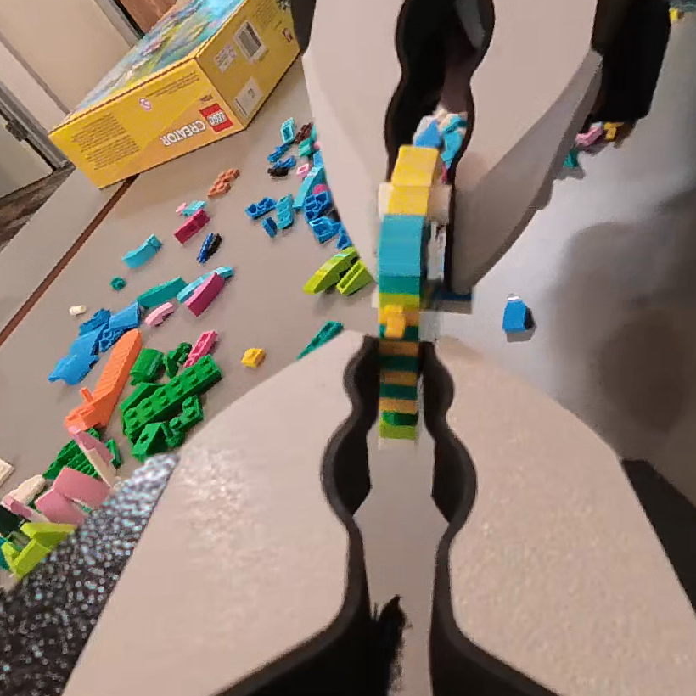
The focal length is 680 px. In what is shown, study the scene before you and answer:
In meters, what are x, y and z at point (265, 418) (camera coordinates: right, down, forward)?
(-0.012, 0.011, 0.104)

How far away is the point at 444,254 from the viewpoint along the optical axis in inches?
5.87

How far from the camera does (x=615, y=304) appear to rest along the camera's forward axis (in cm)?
21.3

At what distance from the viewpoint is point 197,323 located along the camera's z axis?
0.363 metres

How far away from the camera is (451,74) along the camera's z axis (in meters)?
0.205

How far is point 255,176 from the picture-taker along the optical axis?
1.536 feet

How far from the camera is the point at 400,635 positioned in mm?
173

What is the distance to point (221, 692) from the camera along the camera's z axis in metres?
0.064

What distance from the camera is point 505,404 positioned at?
0.104 m

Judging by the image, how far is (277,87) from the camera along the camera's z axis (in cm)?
58.7
